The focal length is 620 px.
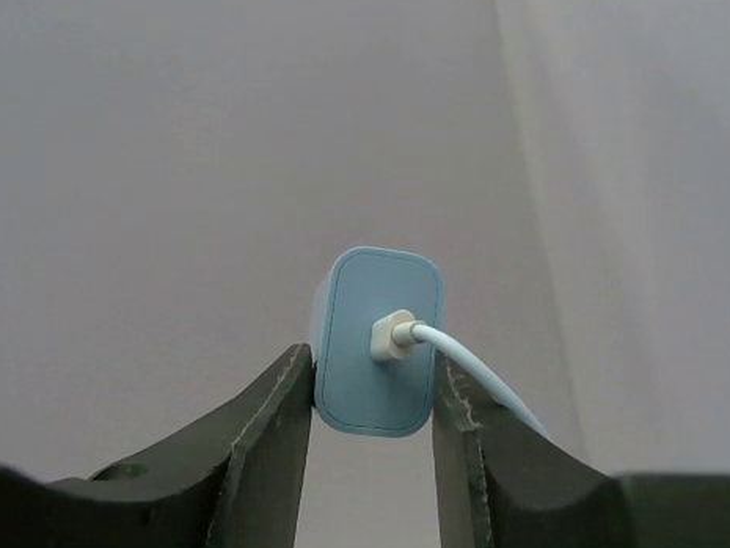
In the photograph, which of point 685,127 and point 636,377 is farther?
point 636,377

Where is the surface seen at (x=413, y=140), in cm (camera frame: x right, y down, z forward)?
(5.8, -15.8, 73.3)

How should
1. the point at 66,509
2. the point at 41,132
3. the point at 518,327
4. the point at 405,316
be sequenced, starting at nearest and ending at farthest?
the point at 66,509
the point at 405,316
the point at 41,132
the point at 518,327

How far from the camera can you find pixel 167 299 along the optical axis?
726mm

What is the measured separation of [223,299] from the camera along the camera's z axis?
0.736 metres

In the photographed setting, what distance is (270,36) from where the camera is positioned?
0.689m

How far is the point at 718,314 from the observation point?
0.506 meters

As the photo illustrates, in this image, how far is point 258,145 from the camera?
0.708m

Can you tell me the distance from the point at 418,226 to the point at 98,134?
373 mm

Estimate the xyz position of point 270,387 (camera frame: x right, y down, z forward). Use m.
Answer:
(-0.017, 0.021, 0.114)

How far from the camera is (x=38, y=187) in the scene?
2.235ft

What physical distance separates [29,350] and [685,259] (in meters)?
0.701

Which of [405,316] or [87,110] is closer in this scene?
[405,316]

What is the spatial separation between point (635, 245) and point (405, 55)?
33.4 cm

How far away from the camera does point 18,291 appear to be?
70.0cm

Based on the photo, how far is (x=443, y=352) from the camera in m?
0.123

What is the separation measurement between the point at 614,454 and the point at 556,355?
0.150 m

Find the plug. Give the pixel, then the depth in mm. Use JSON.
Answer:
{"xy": [380, 328], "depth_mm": 138}
